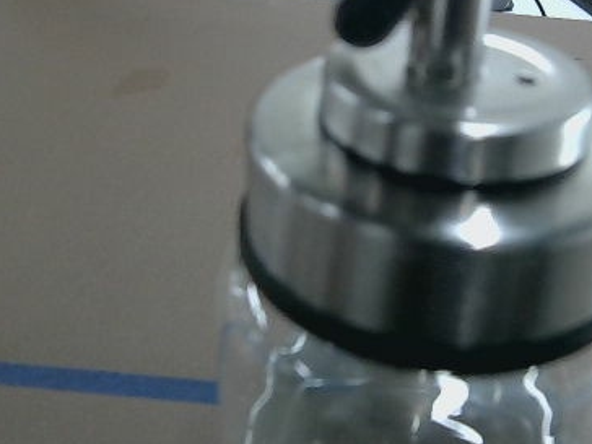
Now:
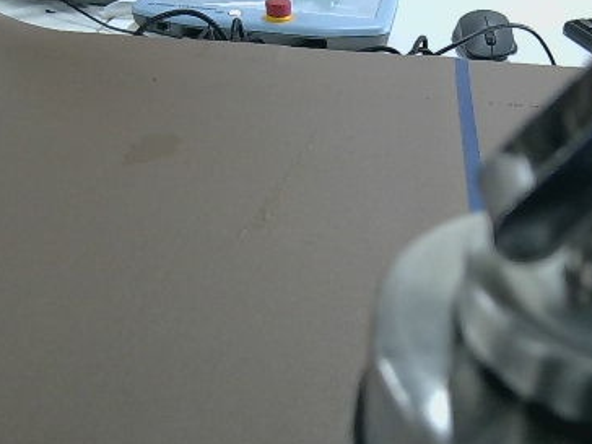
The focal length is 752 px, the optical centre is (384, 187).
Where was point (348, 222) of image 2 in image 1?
hidden
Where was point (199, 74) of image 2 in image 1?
[191, 14]
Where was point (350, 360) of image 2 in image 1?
hidden
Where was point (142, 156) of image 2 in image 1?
[131, 88]
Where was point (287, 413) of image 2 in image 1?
hidden
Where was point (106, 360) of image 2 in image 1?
[88, 265]
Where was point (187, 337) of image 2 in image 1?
[166, 248]
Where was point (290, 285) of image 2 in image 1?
hidden
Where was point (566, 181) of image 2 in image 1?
moved
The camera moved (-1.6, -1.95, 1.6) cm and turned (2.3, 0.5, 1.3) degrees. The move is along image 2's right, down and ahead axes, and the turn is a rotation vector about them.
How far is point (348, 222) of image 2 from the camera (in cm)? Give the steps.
Match in image 1: hidden, so can't triangulate
Depth ≈ 38.6 cm
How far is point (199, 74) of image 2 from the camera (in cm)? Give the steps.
Match in image 1: (191, 14)
Lens distortion: small
Without the rotation = (191, 14) rotated by (-2.3, -0.5, -1.3) degrees = (182, 50)
Shift in y = 50 - 74 = -24 px
Pixels from centre = 50 - 187 = -137 px
Depth = (focal length × move down - pixels from centre × move ahead) / shift = (752 × (-1.95) - (-137) × 1.6) / (-24) = (-1466.4 - (-219.2)) / (-24) = -1247.2 / (-24) = 52.0 cm
